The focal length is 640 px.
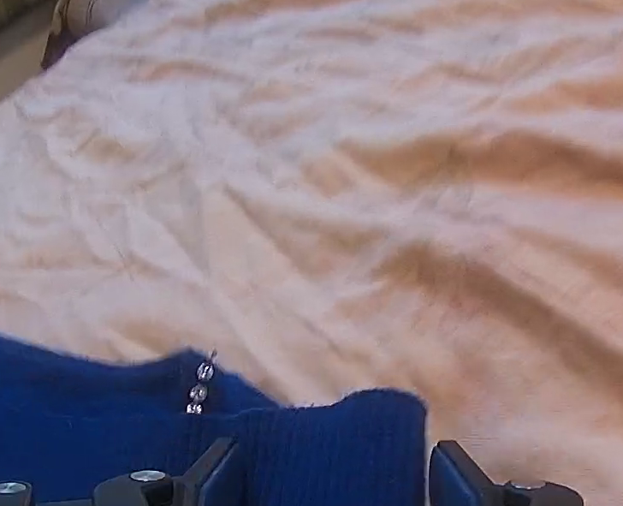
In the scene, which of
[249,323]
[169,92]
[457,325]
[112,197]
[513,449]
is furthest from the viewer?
[169,92]

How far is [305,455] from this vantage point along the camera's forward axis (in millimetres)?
138

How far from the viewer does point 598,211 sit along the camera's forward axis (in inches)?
7.25

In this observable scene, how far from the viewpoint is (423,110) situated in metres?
0.262

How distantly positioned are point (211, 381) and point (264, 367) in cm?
1.7

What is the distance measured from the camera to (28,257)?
31.8cm

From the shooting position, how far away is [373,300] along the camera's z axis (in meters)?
0.198

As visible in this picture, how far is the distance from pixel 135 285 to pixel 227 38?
236mm

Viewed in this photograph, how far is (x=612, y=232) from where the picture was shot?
0.176 meters

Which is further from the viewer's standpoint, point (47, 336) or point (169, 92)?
point (169, 92)

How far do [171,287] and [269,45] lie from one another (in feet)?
0.664

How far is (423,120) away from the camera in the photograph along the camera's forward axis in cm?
25.6

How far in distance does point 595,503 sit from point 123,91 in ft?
1.339

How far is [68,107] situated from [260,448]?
15.74 inches

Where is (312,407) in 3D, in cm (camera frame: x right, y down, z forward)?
(0.0, 3.6, 14.7)

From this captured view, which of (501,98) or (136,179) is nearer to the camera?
(501,98)

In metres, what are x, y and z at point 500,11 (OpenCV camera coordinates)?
(0.097, -0.128, 0.309)

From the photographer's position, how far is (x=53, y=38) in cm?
120.5

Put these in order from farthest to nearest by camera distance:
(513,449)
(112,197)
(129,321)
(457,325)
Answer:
(112,197), (129,321), (457,325), (513,449)

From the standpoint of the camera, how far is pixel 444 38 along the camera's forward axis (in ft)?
1.007

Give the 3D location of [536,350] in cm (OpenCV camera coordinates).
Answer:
(6.0, 2.5, 16.1)

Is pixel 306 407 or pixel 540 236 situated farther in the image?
pixel 540 236

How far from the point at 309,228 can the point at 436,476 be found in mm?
134
